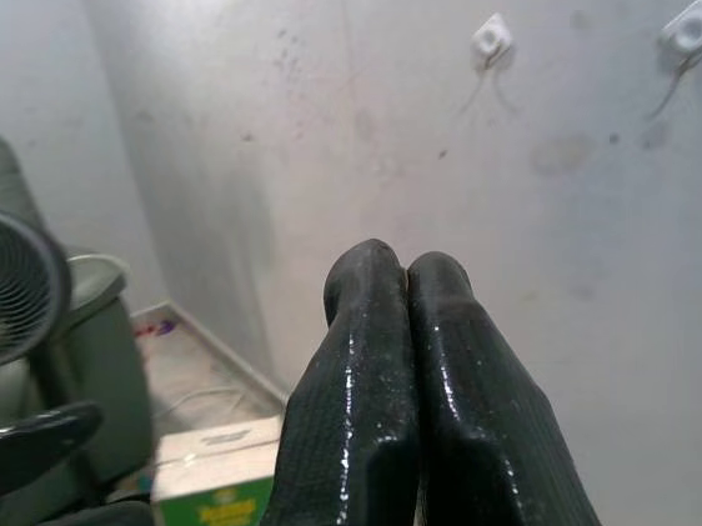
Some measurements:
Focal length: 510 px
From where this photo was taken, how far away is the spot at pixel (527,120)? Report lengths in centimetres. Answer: 58.4 centimetres
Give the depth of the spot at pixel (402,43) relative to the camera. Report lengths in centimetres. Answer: 70.7 centimetres
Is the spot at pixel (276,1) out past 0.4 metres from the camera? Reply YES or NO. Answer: YES
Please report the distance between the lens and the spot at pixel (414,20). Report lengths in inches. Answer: 26.7 inches
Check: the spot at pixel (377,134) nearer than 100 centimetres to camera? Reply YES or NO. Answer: YES
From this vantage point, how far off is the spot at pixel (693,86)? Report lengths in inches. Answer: 17.5 inches
